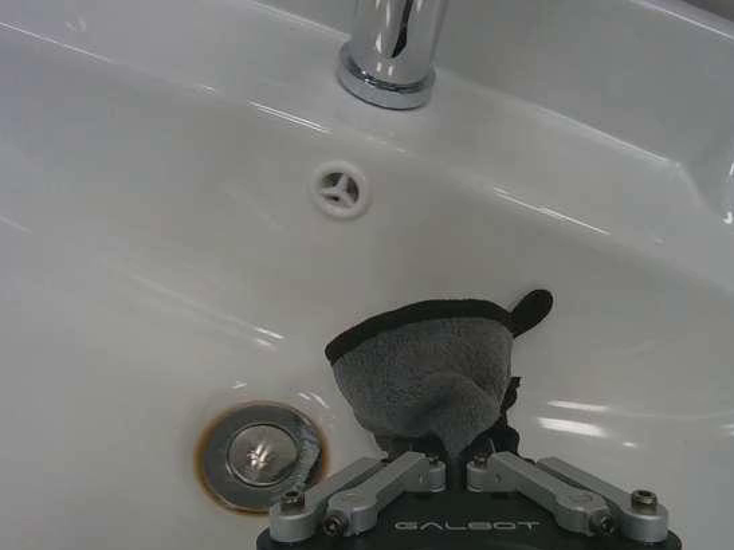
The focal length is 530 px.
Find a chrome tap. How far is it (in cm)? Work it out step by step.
Pixel: (393, 48)
Edges: (346, 40), (433, 57)
Span in pixels = √((433 - 346)² + (57 - 40)²) = 89 px
True span ≈ 4.3 cm
Depth = focal length × true span / span in pixels = 530 × 4.3 / 89 = 25.6 cm
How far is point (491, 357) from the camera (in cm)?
20.0
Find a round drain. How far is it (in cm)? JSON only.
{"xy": [259, 454], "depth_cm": 25.5}
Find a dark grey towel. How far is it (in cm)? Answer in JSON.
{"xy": [426, 373], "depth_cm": 19.2}
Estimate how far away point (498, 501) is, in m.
0.141
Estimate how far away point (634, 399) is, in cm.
27.1
